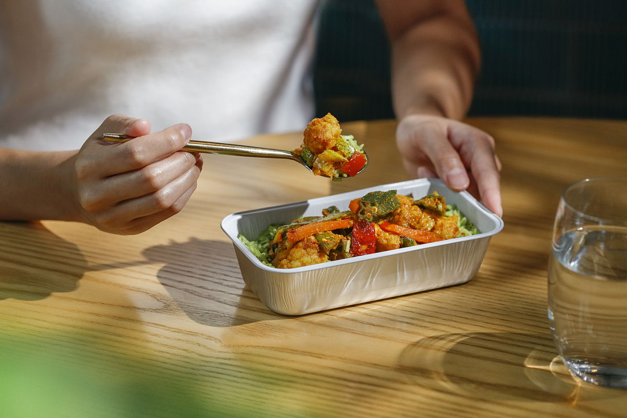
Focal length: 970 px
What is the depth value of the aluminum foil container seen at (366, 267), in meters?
0.661 meters

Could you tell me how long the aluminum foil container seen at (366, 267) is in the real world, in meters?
0.184 meters

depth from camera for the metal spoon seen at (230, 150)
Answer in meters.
0.672 meters

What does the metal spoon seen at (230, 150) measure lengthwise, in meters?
0.186 meters

